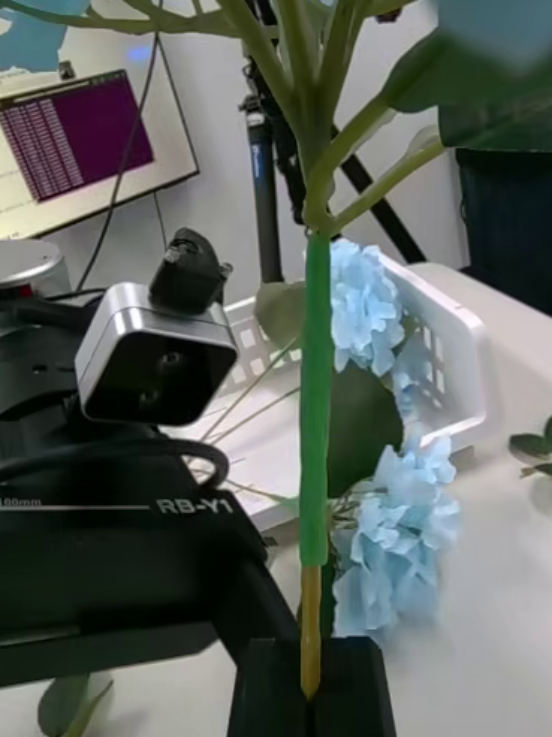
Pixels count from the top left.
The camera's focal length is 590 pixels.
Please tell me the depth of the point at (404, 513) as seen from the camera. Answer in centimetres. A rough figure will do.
Close to 39 cm.
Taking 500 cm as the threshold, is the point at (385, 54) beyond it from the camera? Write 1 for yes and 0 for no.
0
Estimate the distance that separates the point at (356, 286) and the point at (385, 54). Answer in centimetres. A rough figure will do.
roughly 179 cm
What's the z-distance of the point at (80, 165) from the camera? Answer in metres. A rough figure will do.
Looks like 1.71 m.
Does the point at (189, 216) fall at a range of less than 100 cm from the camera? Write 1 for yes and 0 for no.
0
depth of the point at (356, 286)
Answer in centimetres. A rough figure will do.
Somewhere near 57 cm.
